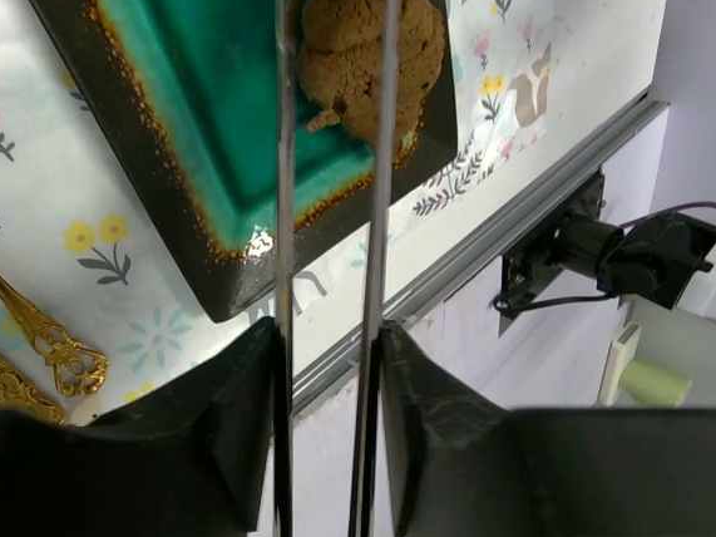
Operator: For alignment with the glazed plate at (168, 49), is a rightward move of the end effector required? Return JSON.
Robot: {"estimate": false}
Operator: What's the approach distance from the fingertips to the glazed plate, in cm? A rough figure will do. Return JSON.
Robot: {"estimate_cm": 12}
